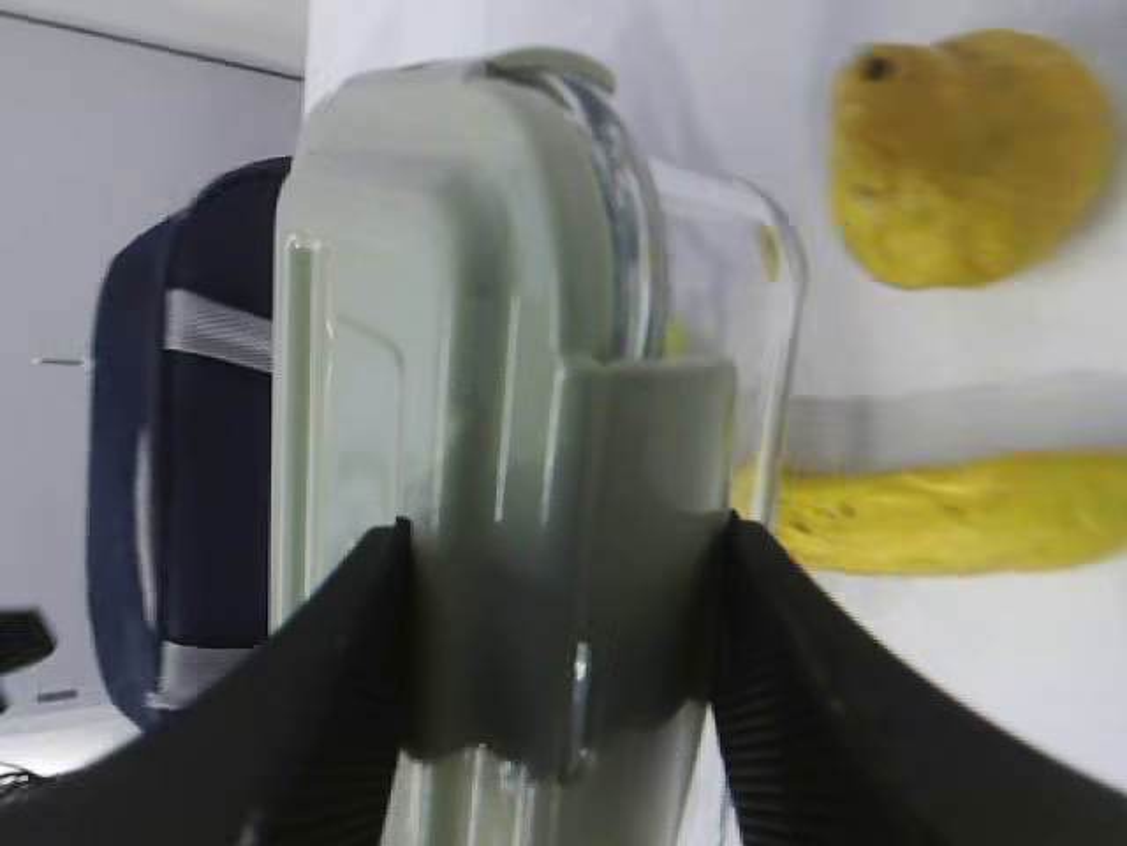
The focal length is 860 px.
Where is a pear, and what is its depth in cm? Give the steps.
Position in the image: (969, 159)
Edge pixels: (969, 34), (977, 286)
Size in the image = √((977 − 969)² + (286 − 34)²) = 252 px
True size ≈ 6.5 cm
Distance from the camera = focal length × true size ÷ size in the image = 860 × 6.5 ÷ 252 = 22.2 cm
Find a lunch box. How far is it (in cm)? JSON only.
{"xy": [509, 441], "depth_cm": 9.8}
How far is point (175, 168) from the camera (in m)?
1.05
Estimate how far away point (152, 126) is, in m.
1.03
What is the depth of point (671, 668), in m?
0.10
